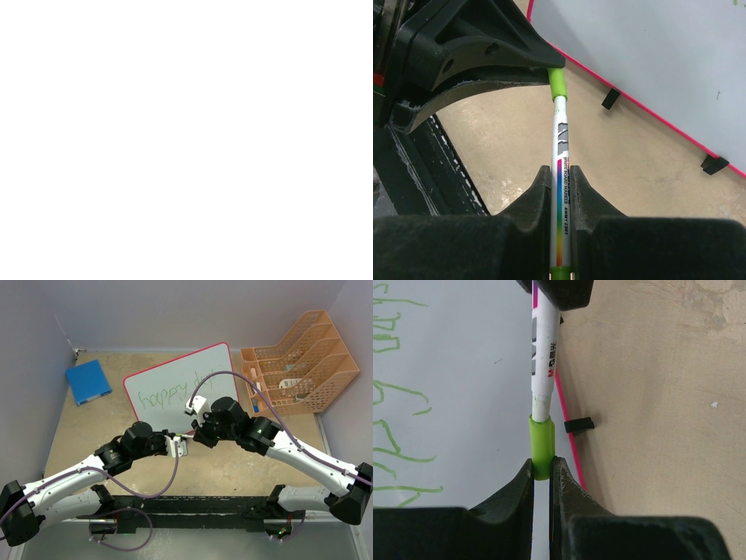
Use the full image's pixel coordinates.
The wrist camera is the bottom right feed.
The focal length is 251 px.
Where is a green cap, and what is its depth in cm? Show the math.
Position in the image: (541, 444)
Edge pixels: (531, 448), (554, 447)
Span in pixels = √((554 − 531)² + (448 − 447)²) = 23 px
True span ≈ 1.2 cm
Distance from the camera = focal length × true span / span in pixels = 251 × 1.2 / 23 = 13.1 cm
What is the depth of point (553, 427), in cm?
12.6
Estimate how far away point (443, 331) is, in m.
0.278
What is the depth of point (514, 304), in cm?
32.3
